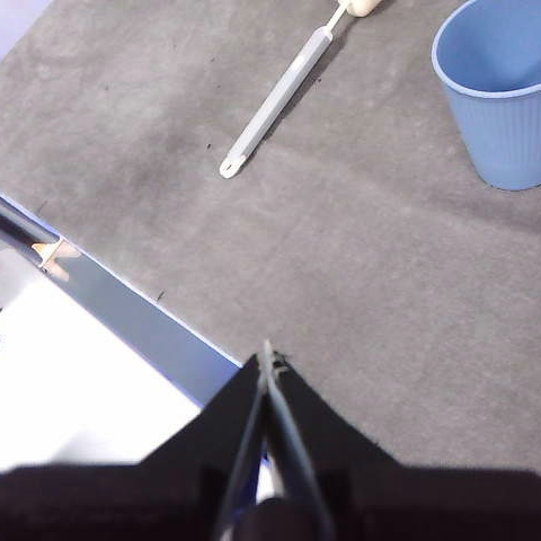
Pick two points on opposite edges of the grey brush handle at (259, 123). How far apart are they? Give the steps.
Real span ≈ 16.7 cm
Endpoints: (223, 175), (328, 29)
Span in the image = √((328 − 223)² + (175 − 29)²) = 180 px
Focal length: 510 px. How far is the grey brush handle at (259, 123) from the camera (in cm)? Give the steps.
Depth = focal length × real span ÷ span in the image = 510 × 16.7 ÷ 180 = 47.3 cm
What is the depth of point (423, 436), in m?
0.304
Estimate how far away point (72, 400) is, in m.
0.450
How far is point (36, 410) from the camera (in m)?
0.453
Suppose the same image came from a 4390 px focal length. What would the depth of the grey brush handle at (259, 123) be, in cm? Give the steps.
Depth = focal length × real span ÷ span in the image = 4390 × 16.7 ÷ 180 = 407.3 cm
